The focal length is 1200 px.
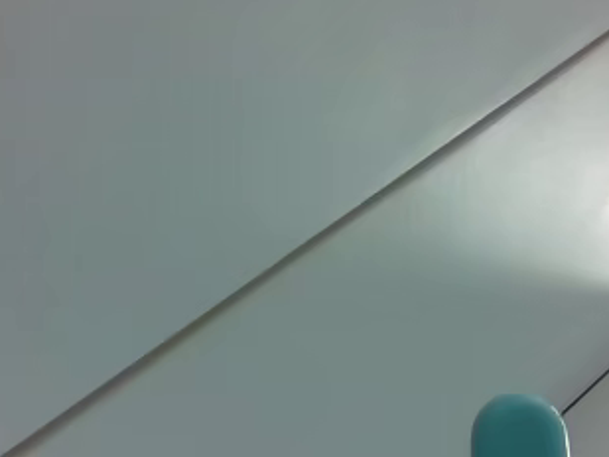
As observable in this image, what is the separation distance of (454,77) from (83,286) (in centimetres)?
22.2

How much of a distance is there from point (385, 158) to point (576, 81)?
17.2cm

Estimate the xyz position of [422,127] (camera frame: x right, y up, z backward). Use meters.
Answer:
(0.056, 0.048, -0.583)

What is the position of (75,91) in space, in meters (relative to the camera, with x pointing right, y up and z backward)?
(-0.077, 0.046, -0.403)

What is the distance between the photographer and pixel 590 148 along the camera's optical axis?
0.749m

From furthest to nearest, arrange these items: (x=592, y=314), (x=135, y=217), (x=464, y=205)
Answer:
(x=592, y=314) → (x=464, y=205) → (x=135, y=217)

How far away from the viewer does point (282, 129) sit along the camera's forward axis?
497 mm

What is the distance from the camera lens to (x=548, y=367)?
0.890m

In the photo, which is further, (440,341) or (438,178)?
(440,341)

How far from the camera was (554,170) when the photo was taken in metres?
0.724

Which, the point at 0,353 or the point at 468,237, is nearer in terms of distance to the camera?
the point at 0,353

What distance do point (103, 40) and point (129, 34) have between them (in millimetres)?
11

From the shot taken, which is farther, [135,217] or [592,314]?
[592,314]

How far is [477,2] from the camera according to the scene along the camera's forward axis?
0.565 m

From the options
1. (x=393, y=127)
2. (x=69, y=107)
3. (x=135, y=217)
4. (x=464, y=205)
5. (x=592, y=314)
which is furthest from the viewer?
(x=592, y=314)

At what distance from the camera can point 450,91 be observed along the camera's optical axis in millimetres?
587

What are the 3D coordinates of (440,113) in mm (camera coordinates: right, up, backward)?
(65, 55, -588)

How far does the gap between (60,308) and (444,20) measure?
0.222m

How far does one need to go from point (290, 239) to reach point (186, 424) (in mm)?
102

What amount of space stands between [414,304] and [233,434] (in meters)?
0.138

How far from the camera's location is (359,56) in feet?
1.685

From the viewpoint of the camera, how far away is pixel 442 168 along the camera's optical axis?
619 millimetres

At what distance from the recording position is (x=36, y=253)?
0.426 meters
